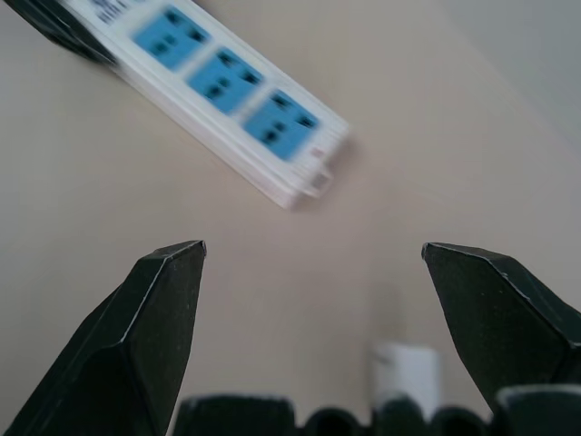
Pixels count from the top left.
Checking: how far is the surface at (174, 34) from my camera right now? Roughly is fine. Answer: 22 centimetres
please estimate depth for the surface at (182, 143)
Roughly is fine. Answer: 23 centimetres
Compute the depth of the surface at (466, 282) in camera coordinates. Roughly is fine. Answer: 8 centimetres
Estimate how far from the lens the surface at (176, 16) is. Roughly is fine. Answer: 22 centimetres
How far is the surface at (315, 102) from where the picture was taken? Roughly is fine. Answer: 22 centimetres
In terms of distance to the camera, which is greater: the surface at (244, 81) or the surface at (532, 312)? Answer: The surface at (244, 81)
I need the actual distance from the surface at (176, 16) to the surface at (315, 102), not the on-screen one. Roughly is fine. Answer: 10 centimetres
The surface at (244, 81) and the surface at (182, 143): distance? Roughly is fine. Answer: 6 centimetres
